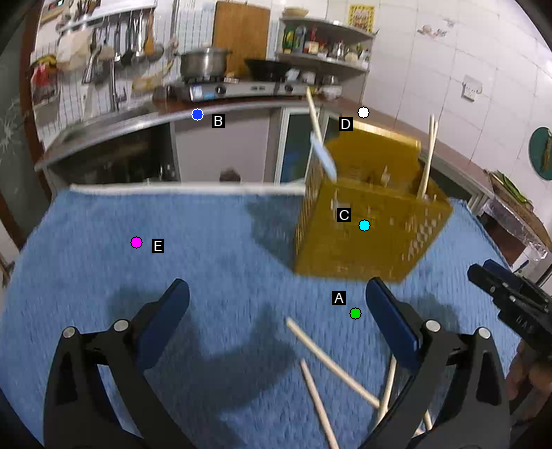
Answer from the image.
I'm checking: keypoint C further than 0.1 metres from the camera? Yes.
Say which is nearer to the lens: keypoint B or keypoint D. The nearer one is keypoint B.
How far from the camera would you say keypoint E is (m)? Around 0.242 metres.
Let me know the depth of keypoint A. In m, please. Close to 0.214 metres.
